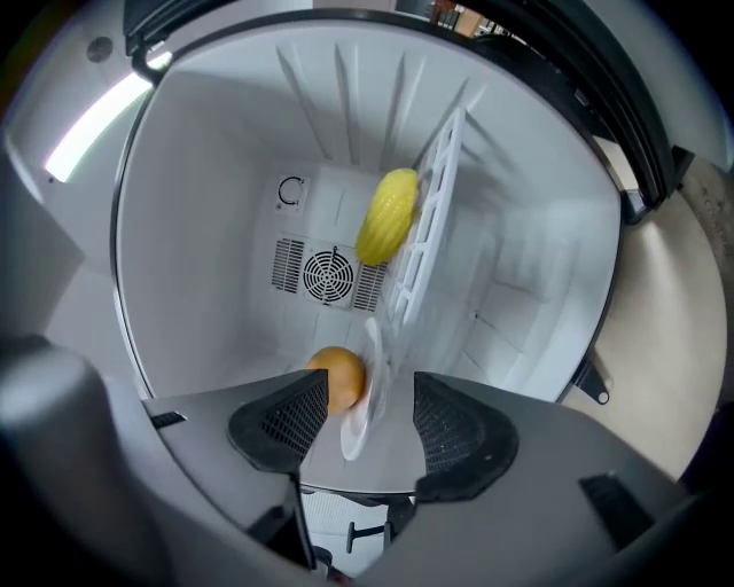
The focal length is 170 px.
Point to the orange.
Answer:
[336, 375]

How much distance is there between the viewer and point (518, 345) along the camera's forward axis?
0.537 feet

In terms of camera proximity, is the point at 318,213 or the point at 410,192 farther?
the point at 318,213

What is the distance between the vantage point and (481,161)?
0.123 meters

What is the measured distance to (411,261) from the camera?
12.9 cm

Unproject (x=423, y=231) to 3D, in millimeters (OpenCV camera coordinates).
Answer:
(39, -43, 117)

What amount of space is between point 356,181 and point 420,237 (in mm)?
170

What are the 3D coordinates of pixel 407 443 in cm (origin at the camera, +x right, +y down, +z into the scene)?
(5.2, 20.7, 18.6)

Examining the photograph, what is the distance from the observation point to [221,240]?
17.5 cm

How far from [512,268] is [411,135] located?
0.208 m

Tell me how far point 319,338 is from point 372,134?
0.993 feet

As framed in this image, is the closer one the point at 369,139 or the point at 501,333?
the point at 369,139

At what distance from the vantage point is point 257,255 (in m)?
0.250

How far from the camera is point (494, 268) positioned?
0.232 m

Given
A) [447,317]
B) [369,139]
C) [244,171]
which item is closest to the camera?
[369,139]

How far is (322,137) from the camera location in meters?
0.148

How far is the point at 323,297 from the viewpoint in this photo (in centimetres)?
26.9

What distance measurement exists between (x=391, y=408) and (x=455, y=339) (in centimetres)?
16.4
